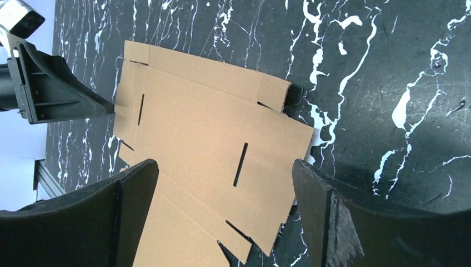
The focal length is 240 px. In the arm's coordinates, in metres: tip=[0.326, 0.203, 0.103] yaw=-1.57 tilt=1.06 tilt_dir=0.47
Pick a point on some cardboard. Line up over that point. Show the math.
Cardboard: pixel (195, 122)
Spot straight below the gripper: (286, 156)
Gap right in the image ~ -0.118 m
Gap up in the image ~ 0.037 m
Image right, in the arm's axes = (cos(yaw), sin(yaw)) = (cos(-1.57), sin(-1.57)) = (0.001, -1.000)
Image up, in the arm's axes = (-sin(yaw), cos(yaw)) = (1.000, 0.001)
Move = gap right * image right + gap up * image up = -0.118 * (0.001, -1.000) + 0.037 * (1.000, 0.001) = (0.037, 0.118) m
Target = tip + move = (0.326, 0.203) + (0.037, 0.118) = (0.363, 0.321) m
Length of the move = sqrt(0.037**2 + 0.118**2) = 0.124 m
Lined up before moving (within 0.02 m)? 0.124 >= 0.02, so no
